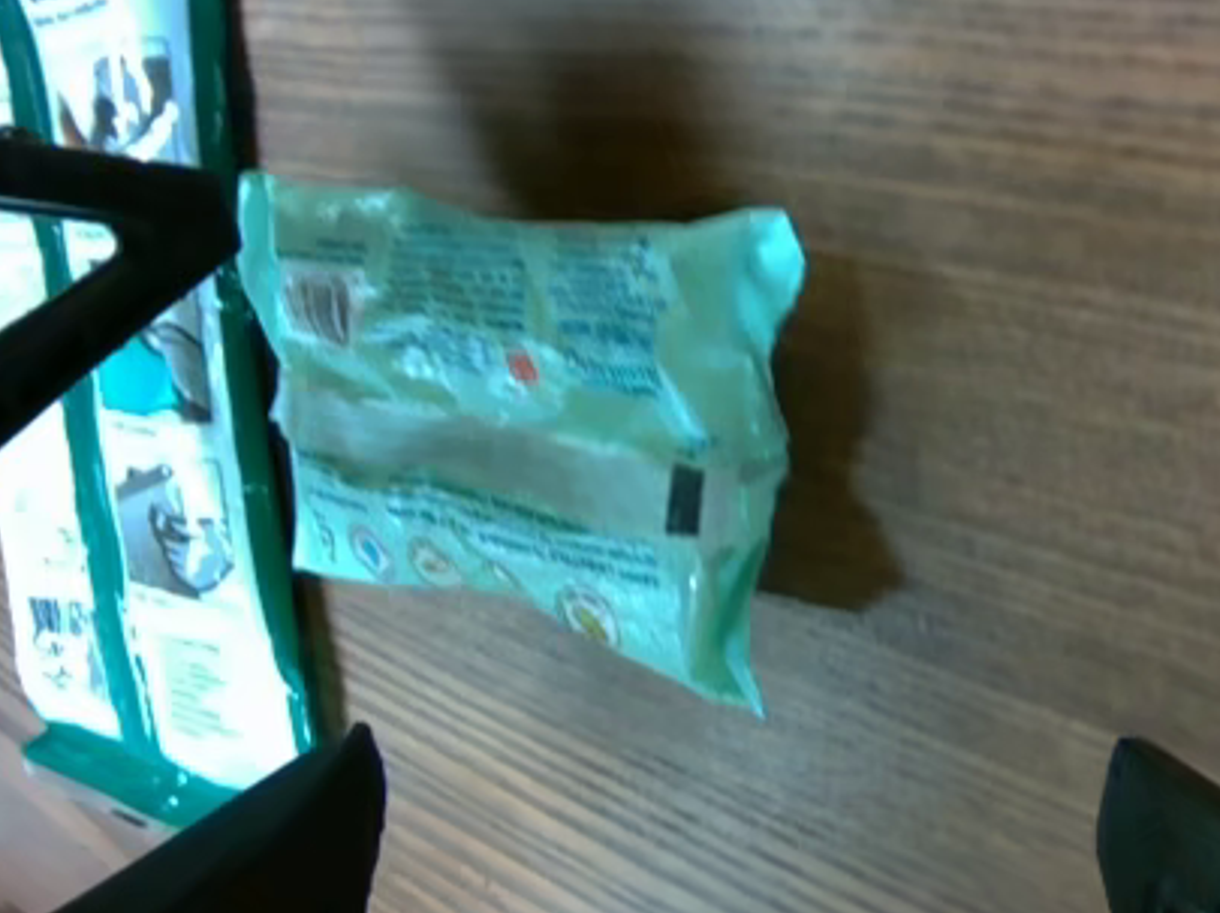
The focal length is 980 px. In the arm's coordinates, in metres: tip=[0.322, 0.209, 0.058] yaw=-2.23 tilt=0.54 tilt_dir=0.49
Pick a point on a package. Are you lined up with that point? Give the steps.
Package: at (525, 399)
Spot straight below the gripper: (956, 563)
Gap right in the picture ≈ -0.063 m
Gap up in the picture ≈ 0.024 m
Picture right, in the arm's axes = (cos(yaw), sin(yaw)) = (cos(-2.23), sin(-2.23)) = (-0.612, -0.790)
Picture up, in the arm's axes = (-sin(yaw), cos(yaw)) = (0.790, -0.612)
Move = gap right * picture right + gap up * picture up = -0.063 * (-0.612, -0.790) + 0.024 * (0.790, -0.612) = (0.058, 0.035) m
New position = tip + move = (0.322, 0.209) + (0.058, 0.035) = (0.380, 0.244) m
Length of the move = sqrt(0.058^2 + 0.035^2) = 0.068 m
Lined up (within 0.02 m)? 0.068 >= 0.02, so no
